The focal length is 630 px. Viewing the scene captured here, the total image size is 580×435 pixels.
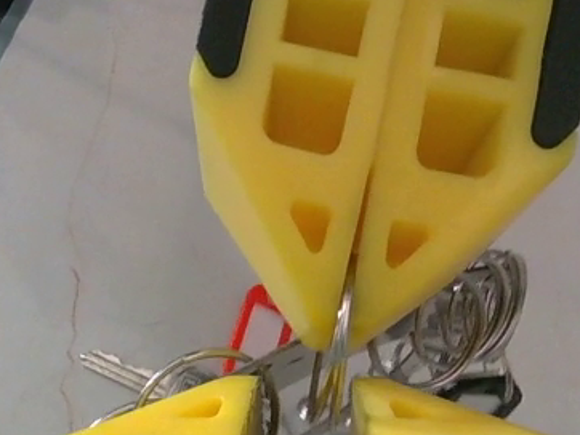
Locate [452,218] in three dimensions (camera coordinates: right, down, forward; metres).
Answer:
(0.020, 0.000, 0.079)

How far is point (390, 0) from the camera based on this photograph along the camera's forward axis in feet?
0.261

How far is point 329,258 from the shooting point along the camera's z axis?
3.10 inches

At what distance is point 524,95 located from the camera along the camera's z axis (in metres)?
0.080

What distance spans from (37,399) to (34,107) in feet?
0.464

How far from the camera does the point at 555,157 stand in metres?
0.080

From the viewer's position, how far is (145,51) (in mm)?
333

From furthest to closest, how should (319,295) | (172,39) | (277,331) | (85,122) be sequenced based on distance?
(172,39), (85,122), (277,331), (319,295)

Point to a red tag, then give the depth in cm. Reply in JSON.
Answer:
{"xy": [252, 312], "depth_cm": 25.0}

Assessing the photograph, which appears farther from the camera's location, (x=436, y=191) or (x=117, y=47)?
(x=117, y=47)

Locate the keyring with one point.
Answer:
(340,338)

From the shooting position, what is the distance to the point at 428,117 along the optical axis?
0.274 ft

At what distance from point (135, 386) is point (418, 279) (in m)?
0.169

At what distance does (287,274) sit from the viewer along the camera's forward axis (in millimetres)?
79

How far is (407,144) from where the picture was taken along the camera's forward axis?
8.0 cm

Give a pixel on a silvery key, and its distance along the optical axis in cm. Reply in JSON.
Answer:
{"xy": [116, 365], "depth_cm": 22.9}

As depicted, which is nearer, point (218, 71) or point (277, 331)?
point (218, 71)

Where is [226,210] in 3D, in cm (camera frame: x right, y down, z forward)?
(-0.9, -0.1, 9.1)

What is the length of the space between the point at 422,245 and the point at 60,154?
0.236 metres

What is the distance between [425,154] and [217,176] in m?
0.030
